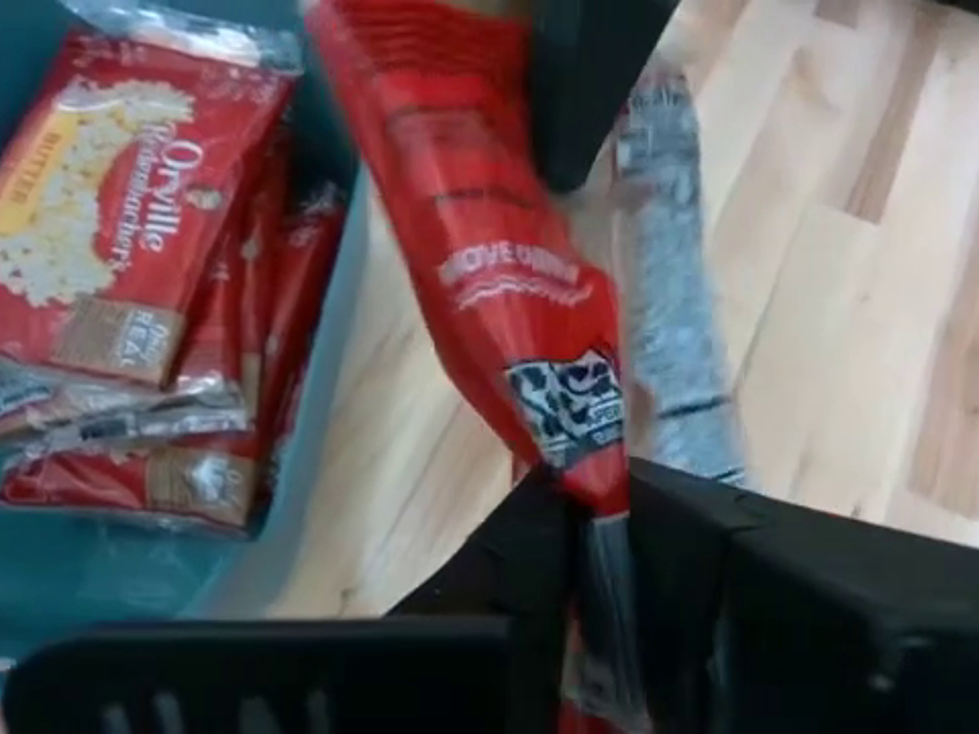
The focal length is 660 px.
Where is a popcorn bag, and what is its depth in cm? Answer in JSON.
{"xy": [56, 294], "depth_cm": 25.0}
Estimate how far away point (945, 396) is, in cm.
36.6
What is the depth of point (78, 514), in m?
0.314
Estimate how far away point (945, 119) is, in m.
0.453
